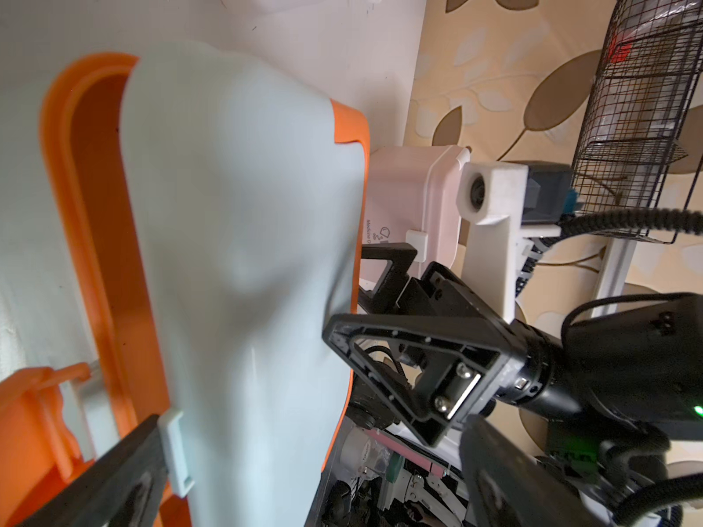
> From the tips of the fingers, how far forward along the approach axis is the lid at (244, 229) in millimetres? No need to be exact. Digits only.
19
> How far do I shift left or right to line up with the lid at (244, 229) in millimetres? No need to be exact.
left by 21
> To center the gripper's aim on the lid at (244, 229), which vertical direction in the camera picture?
up
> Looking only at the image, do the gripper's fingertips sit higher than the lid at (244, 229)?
no
